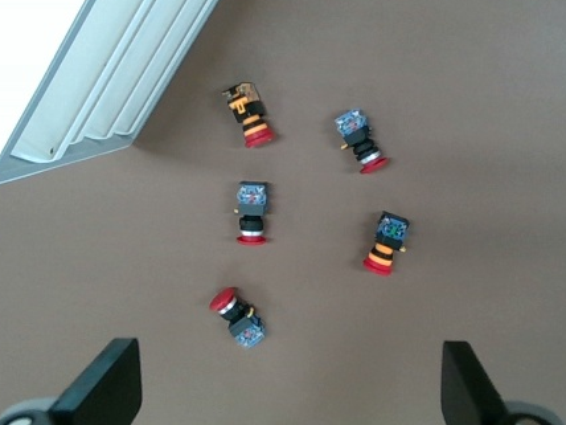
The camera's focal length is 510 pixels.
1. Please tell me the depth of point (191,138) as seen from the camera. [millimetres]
656 mm
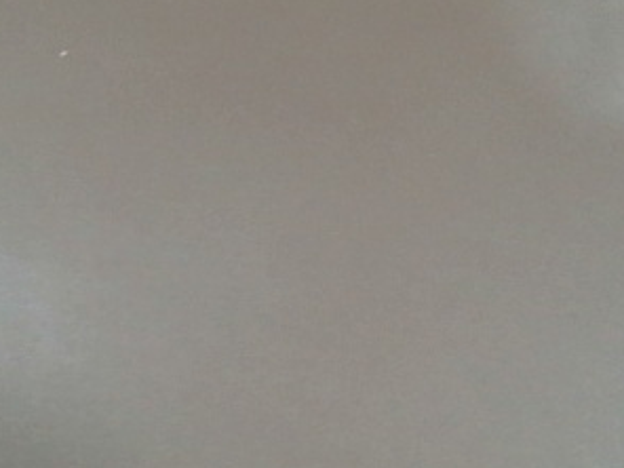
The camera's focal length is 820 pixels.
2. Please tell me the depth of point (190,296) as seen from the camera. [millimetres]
441 mm
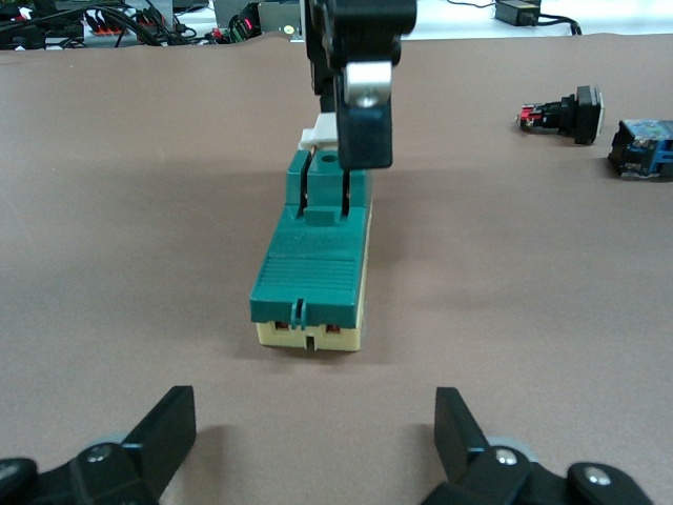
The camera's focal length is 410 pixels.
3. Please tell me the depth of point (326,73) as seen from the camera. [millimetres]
217 mm
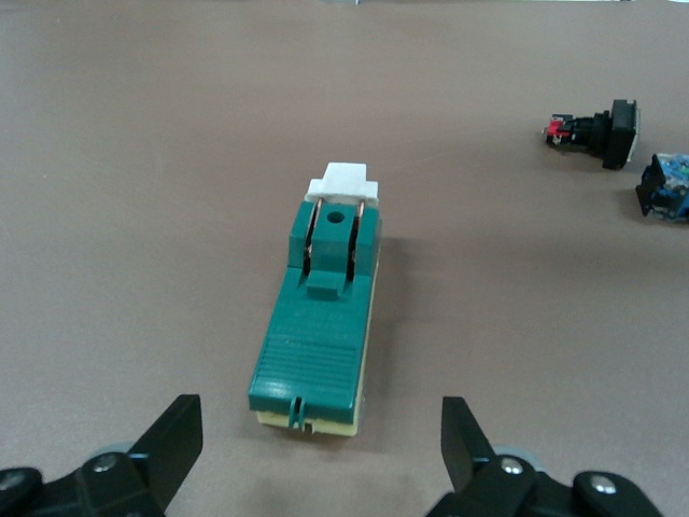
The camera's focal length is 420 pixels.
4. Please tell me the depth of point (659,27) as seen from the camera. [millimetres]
523 mm
